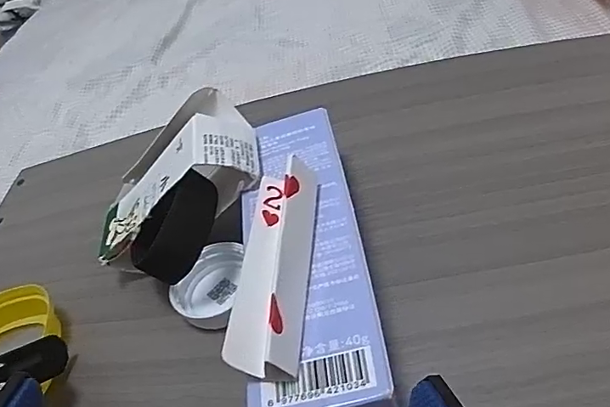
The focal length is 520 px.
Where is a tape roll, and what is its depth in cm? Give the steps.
Pixel: (172, 236)
Endpoints: (148, 275), (208, 180)
Size in pixels = sqrt((208 - 148)**2 + (275 - 180)**2) = 112 px
Real size ~ 4.7 cm
Distance = focal length * real size / size in pixels = 520 * 4.7 / 112 = 21.8 cm
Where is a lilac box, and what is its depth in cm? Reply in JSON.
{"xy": [342, 401], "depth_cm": 13.9}
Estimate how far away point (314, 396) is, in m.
0.144
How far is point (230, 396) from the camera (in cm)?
19.2
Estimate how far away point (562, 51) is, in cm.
24.6
